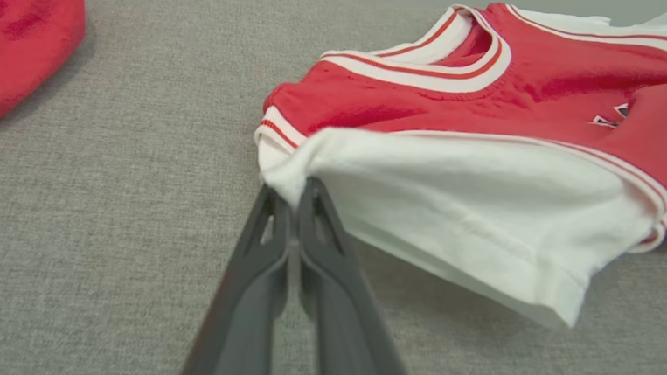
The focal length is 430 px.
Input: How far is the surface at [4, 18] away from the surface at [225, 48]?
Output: 10.8 cm
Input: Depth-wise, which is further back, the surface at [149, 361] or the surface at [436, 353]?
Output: the surface at [436, 353]
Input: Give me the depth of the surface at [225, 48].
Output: 23.5 cm
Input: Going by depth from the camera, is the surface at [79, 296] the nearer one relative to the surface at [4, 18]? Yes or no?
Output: yes
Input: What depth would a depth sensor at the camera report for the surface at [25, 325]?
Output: 12.1 cm
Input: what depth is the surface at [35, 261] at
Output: 13.3 cm
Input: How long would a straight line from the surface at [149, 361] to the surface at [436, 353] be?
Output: 9.4 cm
